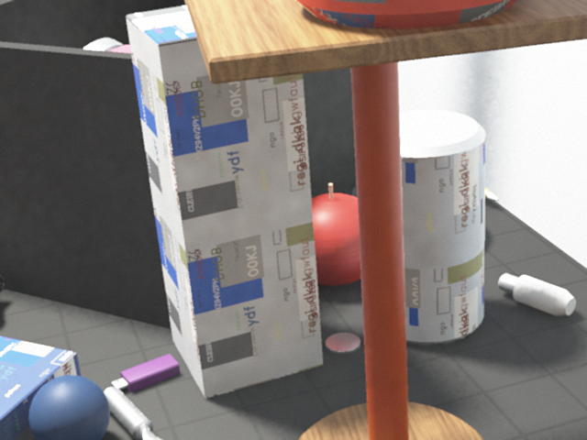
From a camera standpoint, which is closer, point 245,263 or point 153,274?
point 245,263

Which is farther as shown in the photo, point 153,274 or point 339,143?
point 339,143

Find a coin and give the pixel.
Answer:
(342, 343)

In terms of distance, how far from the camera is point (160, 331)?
60.7 centimetres

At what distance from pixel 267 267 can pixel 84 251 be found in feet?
0.49

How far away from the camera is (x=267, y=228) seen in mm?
513

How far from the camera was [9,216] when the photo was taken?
2.092 feet

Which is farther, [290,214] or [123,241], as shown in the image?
[123,241]

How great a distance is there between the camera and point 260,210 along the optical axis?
507 millimetres

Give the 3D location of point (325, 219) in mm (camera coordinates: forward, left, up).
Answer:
(613, -19, 0)

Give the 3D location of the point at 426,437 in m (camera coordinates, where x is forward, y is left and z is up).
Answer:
(0.484, -0.064, -0.106)

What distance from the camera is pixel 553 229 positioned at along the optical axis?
1.25 meters

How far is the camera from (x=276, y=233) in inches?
20.32

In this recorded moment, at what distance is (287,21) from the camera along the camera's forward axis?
0.33m

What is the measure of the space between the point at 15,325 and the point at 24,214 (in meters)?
0.07

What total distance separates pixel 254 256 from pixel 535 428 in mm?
166

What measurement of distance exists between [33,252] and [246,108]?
0.743ft

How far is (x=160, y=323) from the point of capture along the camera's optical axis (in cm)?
61.0
